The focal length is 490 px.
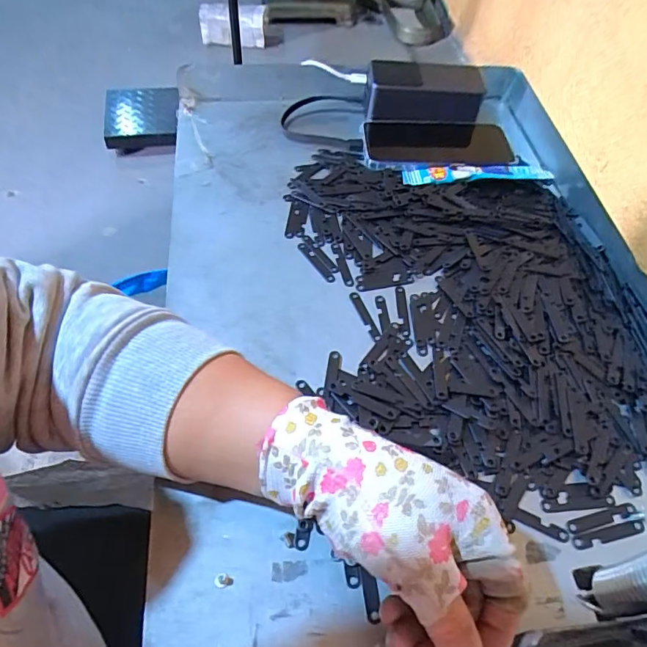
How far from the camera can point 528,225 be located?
46.1 centimetres

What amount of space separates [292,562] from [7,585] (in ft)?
0.482

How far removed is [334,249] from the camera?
0.442 m

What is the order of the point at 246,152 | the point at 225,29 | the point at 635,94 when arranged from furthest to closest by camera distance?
the point at 225,29 > the point at 635,94 > the point at 246,152

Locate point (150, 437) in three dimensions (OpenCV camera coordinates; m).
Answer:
(-0.094, 0.062, 0.264)

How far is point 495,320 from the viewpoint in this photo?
39.3cm

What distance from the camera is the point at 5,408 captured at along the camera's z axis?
26.9 centimetres

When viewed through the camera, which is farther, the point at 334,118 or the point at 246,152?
the point at 334,118

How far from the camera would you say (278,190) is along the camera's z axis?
18.97 inches

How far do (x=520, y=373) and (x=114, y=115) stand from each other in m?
1.803

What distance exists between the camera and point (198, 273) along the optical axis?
0.417 metres

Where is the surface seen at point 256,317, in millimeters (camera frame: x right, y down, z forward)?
(-54, -4, 391)

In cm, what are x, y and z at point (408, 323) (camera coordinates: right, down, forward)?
(6.9, 0.0, 39.7)

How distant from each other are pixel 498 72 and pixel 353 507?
21.94 inches

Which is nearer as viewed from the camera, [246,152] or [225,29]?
[246,152]

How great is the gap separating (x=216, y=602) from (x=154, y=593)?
3.5 centimetres

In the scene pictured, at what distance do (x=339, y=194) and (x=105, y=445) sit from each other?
1.035 feet

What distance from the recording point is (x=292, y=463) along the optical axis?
0.796 ft

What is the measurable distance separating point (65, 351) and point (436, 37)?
2413mm

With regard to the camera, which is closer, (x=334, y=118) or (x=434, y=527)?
(x=434, y=527)

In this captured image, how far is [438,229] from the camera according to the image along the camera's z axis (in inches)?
17.86

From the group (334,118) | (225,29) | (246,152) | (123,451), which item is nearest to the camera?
(123,451)

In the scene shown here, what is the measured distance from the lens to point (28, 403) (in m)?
0.282
